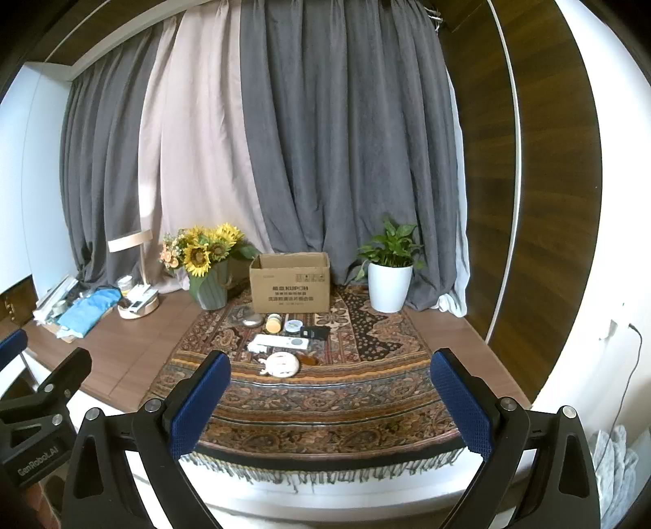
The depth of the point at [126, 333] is 599 mm.
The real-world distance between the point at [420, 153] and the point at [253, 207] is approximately 590 mm.
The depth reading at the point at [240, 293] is 886 mm.
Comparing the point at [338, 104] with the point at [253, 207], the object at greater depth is the point at [253, 207].
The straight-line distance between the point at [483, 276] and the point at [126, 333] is 1106 mm.
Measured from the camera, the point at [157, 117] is 628 mm away.
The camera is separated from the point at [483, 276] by 612 mm.
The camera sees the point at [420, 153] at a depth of 614 mm.
